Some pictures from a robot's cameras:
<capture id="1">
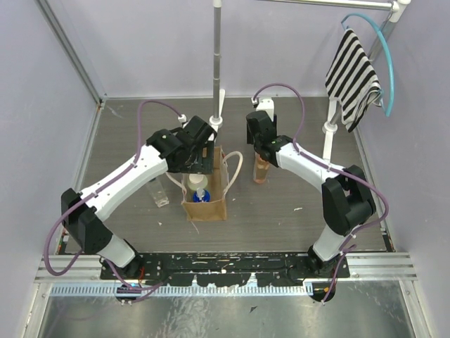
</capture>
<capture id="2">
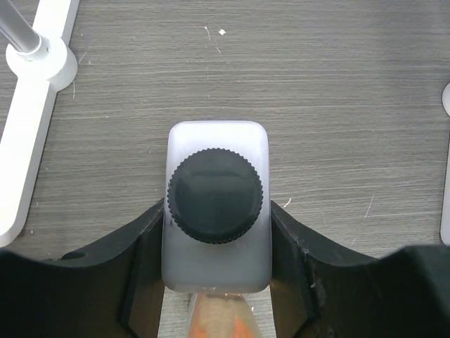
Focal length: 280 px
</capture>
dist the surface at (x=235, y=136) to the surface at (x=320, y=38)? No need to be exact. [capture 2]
approx. 11 inches
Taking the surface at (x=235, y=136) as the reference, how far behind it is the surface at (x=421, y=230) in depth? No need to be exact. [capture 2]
approx. 7 inches
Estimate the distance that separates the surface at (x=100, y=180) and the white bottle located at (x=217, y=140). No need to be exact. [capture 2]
approx. 8 inches
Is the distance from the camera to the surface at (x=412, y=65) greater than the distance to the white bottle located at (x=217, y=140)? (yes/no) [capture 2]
yes
